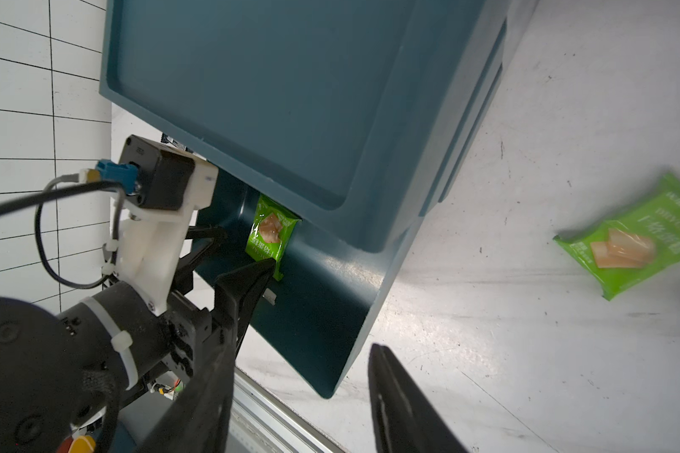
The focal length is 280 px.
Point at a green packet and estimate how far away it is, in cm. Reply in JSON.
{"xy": [259, 244], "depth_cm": 32.5}
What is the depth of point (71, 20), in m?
0.554
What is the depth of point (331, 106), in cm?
9.0
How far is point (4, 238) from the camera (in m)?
0.538
